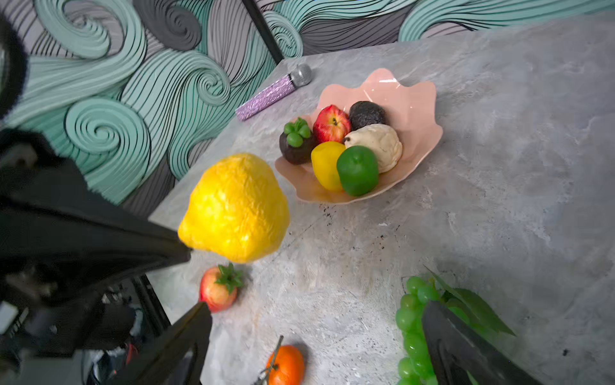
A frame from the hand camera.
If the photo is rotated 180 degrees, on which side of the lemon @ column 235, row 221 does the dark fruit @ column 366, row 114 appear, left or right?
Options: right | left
left
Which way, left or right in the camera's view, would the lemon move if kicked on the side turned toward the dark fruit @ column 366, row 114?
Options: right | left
left
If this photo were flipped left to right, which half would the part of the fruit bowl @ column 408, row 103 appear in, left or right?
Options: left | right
left
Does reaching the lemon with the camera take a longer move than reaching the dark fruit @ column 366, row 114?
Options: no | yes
no
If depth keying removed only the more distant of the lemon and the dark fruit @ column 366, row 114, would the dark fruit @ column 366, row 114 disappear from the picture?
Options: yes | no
yes
